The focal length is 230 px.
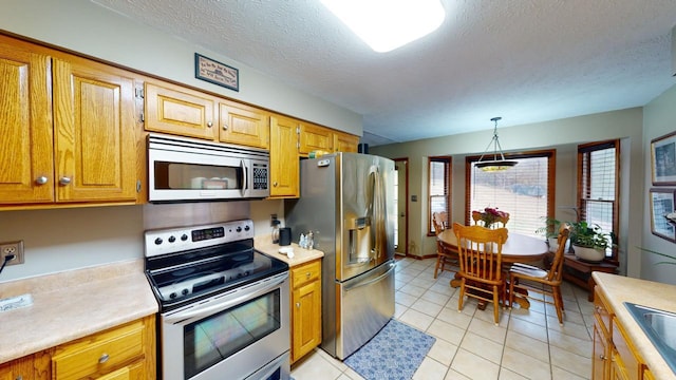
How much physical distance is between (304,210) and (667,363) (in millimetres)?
1997

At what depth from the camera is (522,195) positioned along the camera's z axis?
3.85m

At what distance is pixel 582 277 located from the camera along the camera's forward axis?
3.13 meters

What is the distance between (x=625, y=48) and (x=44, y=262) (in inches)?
148

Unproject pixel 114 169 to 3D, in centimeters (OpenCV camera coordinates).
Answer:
(-121, -11, 124)

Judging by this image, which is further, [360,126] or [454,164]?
[454,164]

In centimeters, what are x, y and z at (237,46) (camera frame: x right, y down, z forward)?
(-66, -94, 150)

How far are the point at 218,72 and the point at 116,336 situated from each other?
1.59 metres

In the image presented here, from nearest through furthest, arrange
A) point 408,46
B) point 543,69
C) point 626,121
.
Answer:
point 408,46, point 543,69, point 626,121

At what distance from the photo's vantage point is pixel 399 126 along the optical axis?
3.37 meters

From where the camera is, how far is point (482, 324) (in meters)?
2.36

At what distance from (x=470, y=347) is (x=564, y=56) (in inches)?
94.8

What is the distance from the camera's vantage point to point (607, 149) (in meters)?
2.92

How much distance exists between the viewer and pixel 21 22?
0.98 m

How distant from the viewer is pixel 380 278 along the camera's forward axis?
223cm

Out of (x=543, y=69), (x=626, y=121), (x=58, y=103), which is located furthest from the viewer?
(x=626, y=121)

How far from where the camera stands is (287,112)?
202 cm

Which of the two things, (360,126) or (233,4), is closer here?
(233,4)

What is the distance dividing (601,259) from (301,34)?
164 inches

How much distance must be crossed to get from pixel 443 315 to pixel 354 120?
8.00 ft

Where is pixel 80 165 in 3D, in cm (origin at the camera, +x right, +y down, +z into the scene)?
(-129, -12, 114)

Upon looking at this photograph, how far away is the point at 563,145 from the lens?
3254 millimetres

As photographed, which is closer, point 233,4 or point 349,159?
point 233,4
